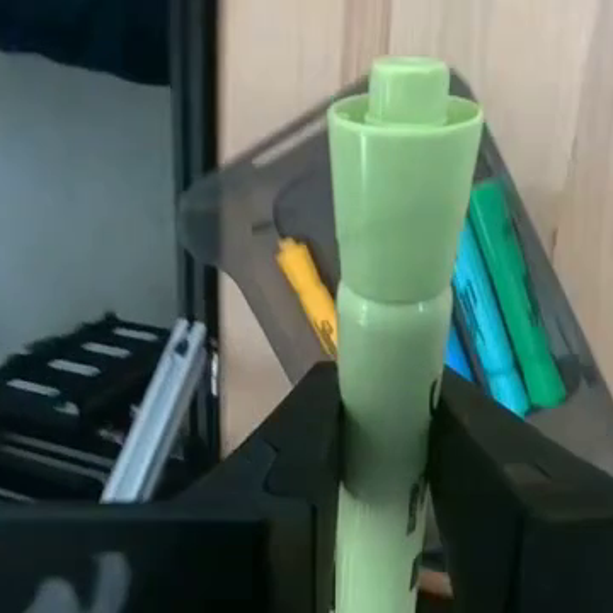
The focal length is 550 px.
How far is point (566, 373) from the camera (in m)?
0.293
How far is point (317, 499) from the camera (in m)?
0.062
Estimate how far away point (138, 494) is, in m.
0.309
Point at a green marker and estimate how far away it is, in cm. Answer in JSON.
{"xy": [494, 229], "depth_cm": 26.7}
